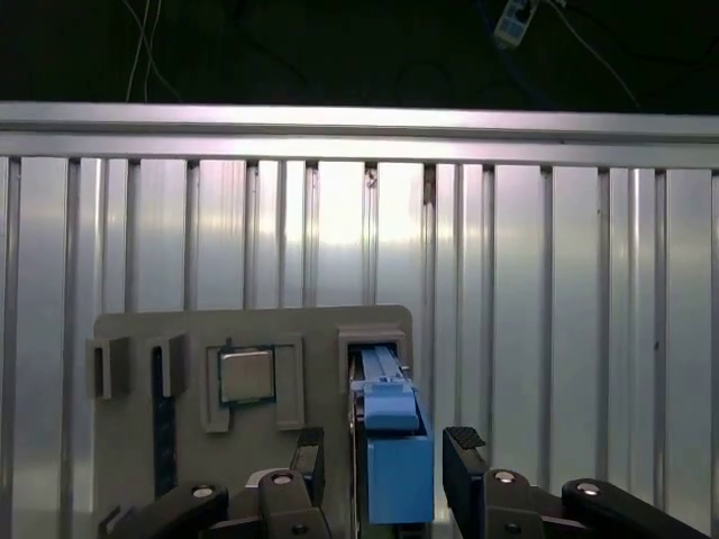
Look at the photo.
- Please tell me the depth of the blue connector at column 397, row 483 as seen from the camera. Answer in a sentence.
- The range from the camera to the blue connector at column 397, row 483 is 139 mm.
- Tell me how far it is between the blue connector at column 397, row 483 and the spot at pixel column 675, row 276. Answer in a sentence.
- The 3D distance between the blue connector at column 397, row 483 and the spot at pixel column 675, row 276 comes to 275 mm.
- Camera-to-spot at pixel column 276, row 179 range? Answer in a sentence.
- Along the camera's viewing axis, the spot at pixel column 276, row 179 is 301 mm out.
- Estimate how far from the lens the spot at pixel column 675, row 276 is. Answer in a sentence.
- The depth of the spot at pixel column 675, row 276 is 306 mm.
- Depth estimate for the spot at pixel column 230, row 367, please. Answer in a sentence.
- The camera is separated from the spot at pixel column 230, row 367 by 277 mm.
- Judging from the image, how far is the spot at pixel column 387, row 298 from the spot at pixel column 591, row 456? Answer in a sentence.
- The spot at pixel column 591, row 456 lies at a distance from the spot at pixel column 387, row 298 of about 177 mm.
- Checking: how far is the spot at pixel column 387, row 298 from my camera right now? Answer in a sentence.
- From the viewpoint of this photo, the spot at pixel column 387, row 298 is 301 mm away.
- So how far away from us is the spot at pixel column 591, row 456 in this picture? Answer in a sentence.
- By my estimate, the spot at pixel column 591, row 456 is 302 mm from the camera.
